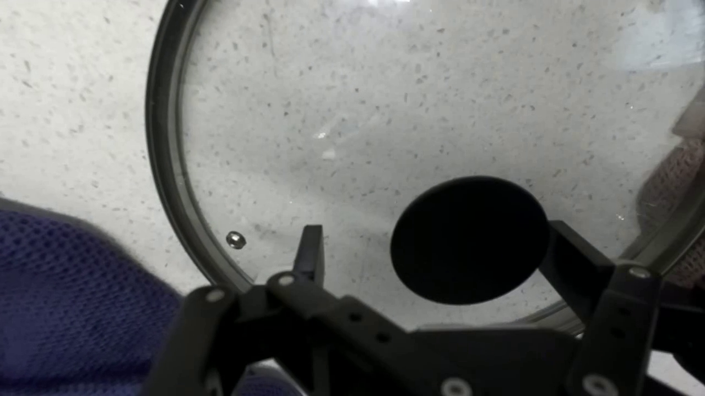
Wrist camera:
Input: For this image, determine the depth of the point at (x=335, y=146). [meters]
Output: about 0.200 m
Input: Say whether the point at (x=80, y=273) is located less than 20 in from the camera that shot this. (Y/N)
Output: Y
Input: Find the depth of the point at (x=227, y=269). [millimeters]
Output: about 227 mm
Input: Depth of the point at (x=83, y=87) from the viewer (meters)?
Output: about 0.186 m
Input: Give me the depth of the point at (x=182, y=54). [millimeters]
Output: about 174 mm
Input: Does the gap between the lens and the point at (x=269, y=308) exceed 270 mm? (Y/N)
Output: N
